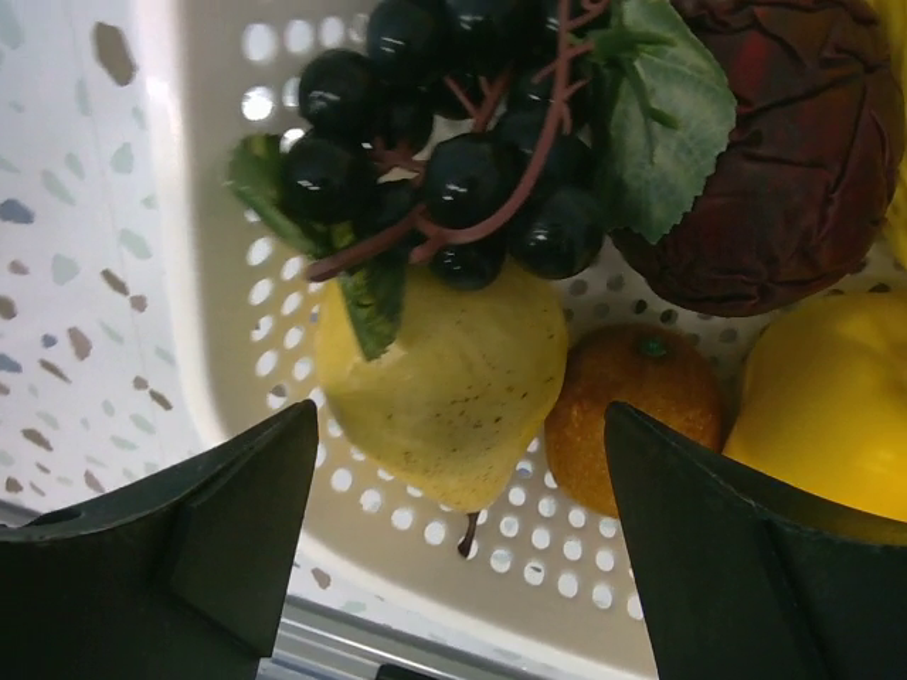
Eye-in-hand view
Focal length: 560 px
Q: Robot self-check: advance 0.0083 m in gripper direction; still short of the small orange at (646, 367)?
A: yes
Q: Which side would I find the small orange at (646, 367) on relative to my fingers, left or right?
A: The side of the gripper that the small orange at (646, 367) is on is the right.
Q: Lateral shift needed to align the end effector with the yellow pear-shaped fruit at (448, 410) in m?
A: To line the gripper up with the yellow pear-shaped fruit at (448, 410), it needs to move 0.003 m to the left.
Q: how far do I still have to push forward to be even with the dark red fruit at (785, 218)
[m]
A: The forward distance from the fingertips along the gripper's axis to the dark red fruit at (785, 218) is 0.009 m.
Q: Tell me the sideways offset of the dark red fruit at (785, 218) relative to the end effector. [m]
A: To line the gripper up with the dark red fruit at (785, 218), it needs to move 0.066 m to the right.
